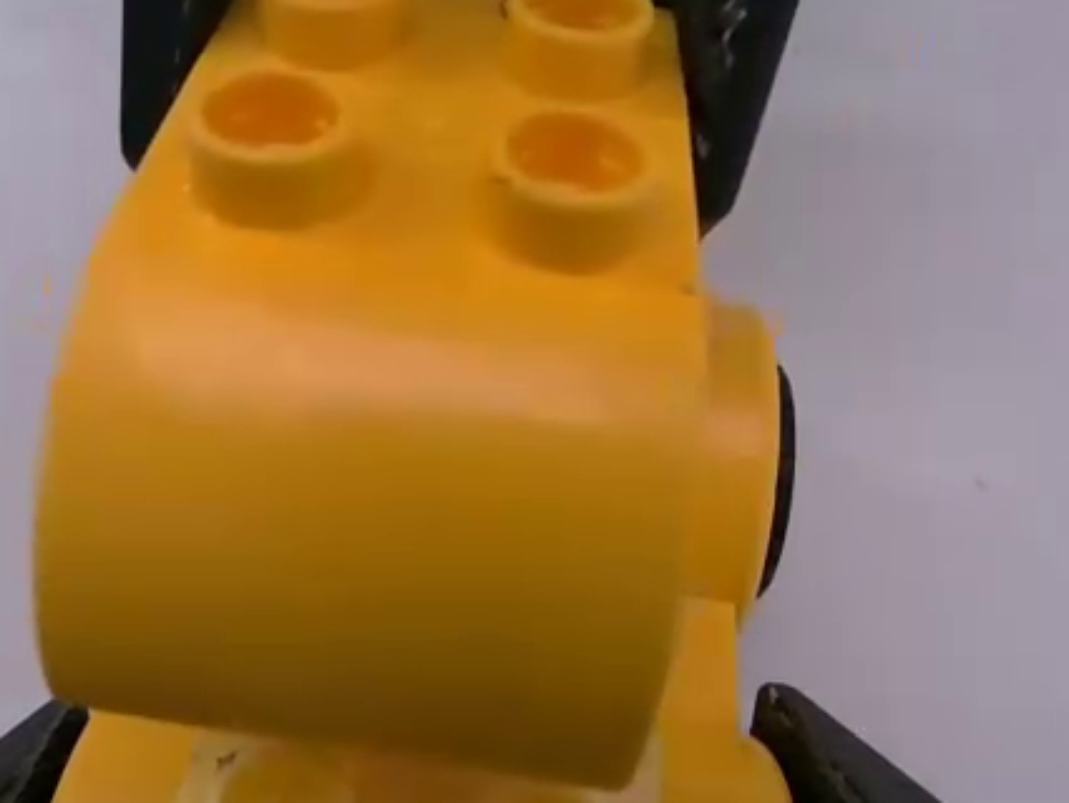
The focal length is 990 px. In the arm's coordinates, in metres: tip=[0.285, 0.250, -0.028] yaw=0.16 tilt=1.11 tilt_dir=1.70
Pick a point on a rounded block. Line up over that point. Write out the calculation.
Rounded block: pixel (365, 479)
Spot straight below the gripper: (422, 748)
Gap right in the picture: about -0.006 m
Gap up in the picture: about -0.004 m
Picture right, in the arm's axes = (cos(yaw), sin(yaw)) = (cos(0.16), sin(0.16)) = (0.987, 0.159)
Picture up, in the arm's axes = (-sin(yaw), cos(yaw)) = (-0.159, 0.987)
Move = gap right * picture right + gap up * picture up = -0.006 * (0.987, 0.159) + (-0.004) * (-0.159, 0.987) = (-0.005, -0.005) m
Target = tip + move = (0.285, 0.250) + (-0.005, -0.005) = (0.280, 0.245) m
Length of the move = sqrt((-0.005)^2 + (-0.005)^2) = 0.007 m
Lined up to begin with (within 0.02 m)? 0.007 < 0.02, so yes
